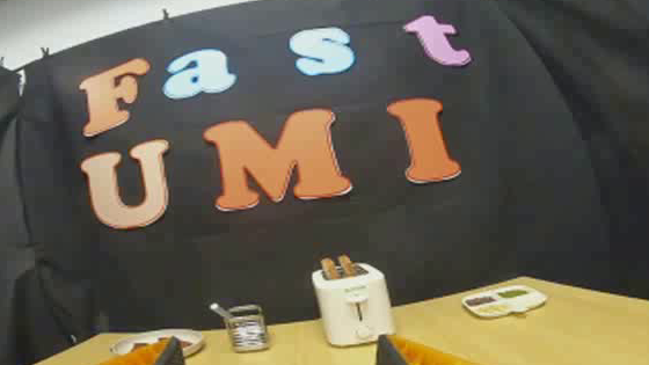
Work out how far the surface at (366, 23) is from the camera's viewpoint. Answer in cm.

101.1 centimeters.

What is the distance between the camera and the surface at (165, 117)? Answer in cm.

92.5 centimeters.

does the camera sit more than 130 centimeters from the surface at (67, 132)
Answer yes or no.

No.

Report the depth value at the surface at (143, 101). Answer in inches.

36.6 inches.

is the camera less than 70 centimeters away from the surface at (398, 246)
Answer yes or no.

No.

